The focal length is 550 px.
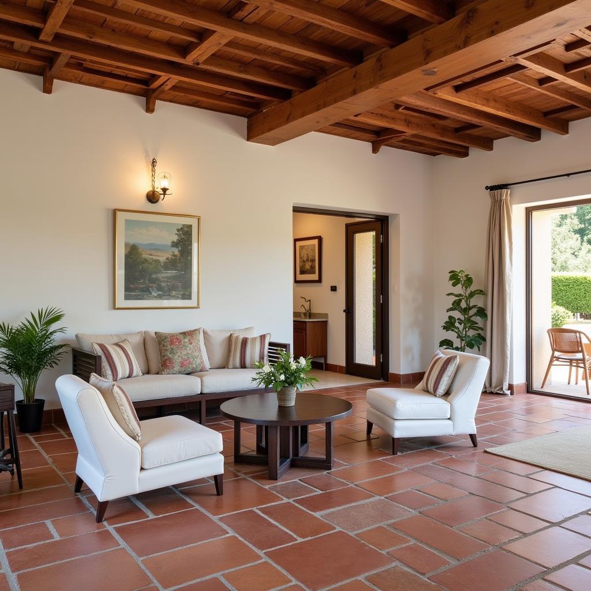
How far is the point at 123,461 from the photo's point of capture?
119 inches

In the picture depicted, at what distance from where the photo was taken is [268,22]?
421cm

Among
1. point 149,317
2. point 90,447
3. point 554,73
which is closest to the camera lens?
point 90,447

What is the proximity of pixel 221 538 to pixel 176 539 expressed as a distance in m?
0.23

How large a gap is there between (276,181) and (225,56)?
1.87 meters

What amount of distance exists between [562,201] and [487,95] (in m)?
1.81

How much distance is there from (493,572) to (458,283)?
509 cm

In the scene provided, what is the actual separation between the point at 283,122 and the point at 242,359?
8.15ft

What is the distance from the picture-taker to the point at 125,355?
505cm

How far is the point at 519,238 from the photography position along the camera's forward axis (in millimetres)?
7074

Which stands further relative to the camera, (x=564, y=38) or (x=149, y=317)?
(x=149, y=317)

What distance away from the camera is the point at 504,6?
352 centimetres

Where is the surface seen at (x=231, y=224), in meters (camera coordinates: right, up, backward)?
(-0.73, 0.81, -6.23)

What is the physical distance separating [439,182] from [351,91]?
143 inches

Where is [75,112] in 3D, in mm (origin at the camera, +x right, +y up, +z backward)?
(-2137, 1783, -5328)

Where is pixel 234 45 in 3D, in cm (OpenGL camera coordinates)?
(-51, 210, -460)

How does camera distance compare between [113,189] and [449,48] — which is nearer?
[449,48]

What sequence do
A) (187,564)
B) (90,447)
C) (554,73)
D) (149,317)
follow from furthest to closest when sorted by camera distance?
(149,317)
(554,73)
(90,447)
(187,564)

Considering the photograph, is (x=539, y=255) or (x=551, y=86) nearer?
(x=551, y=86)

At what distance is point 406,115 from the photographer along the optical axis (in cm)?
629

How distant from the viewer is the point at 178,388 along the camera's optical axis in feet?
16.5

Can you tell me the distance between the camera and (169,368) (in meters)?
5.23

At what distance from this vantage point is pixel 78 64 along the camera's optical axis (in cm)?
498
